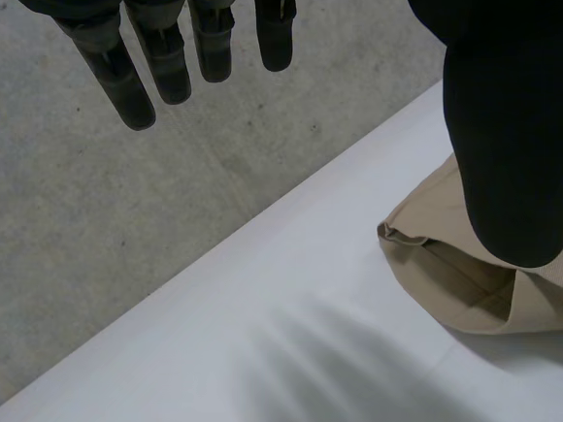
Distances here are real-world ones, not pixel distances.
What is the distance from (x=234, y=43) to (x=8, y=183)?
439 millimetres

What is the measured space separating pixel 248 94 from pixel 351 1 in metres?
0.306

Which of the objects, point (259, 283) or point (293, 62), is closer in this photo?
point (259, 283)

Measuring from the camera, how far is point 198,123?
2.239 ft

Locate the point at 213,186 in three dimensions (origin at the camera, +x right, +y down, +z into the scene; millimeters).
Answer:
(-124, -44, 698)

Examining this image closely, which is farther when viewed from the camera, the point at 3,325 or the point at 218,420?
the point at 3,325

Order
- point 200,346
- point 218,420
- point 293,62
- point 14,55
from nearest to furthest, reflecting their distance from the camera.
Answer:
1. point 218,420
2. point 200,346
3. point 14,55
4. point 293,62

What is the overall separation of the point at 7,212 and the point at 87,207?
11.1 centimetres

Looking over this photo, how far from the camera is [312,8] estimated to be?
751 mm

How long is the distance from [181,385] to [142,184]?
1.327 feet

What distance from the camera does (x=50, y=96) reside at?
1.956 ft

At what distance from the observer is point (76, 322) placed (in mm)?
625

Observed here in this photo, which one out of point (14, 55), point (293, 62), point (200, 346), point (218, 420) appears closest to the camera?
point (218, 420)

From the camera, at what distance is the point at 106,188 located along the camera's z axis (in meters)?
0.632

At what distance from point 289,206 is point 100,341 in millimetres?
365

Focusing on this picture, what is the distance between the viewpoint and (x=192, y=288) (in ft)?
1.841

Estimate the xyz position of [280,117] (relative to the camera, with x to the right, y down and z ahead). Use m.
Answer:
(-0.003, -0.180, 0.739)

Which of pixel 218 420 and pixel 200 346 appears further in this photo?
pixel 200 346

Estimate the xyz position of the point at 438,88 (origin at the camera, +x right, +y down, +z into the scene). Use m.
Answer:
(0.339, -0.265, 0.817)

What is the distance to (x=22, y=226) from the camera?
59.2cm

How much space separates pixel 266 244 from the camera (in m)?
0.544

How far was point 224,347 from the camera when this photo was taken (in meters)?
0.352

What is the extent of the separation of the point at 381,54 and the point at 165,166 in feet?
1.688
